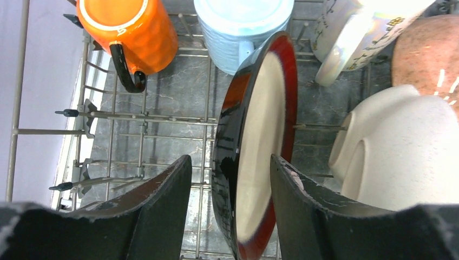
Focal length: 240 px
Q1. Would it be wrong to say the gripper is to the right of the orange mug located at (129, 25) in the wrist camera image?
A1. no

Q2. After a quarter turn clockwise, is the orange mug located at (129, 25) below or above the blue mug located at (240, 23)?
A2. above

